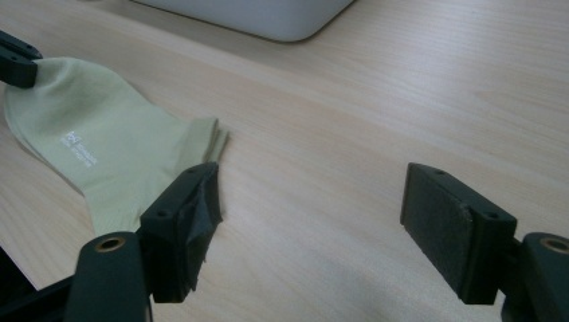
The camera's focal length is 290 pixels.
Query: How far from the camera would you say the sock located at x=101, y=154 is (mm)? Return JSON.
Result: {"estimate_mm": 208}
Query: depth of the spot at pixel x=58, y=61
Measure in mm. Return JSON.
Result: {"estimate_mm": 217}
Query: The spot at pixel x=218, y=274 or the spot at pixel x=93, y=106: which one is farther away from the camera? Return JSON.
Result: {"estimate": "spot at pixel x=93, y=106"}
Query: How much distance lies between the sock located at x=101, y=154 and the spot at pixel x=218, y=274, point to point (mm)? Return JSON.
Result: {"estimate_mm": 130}
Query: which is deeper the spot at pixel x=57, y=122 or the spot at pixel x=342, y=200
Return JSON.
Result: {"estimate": "spot at pixel x=57, y=122"}
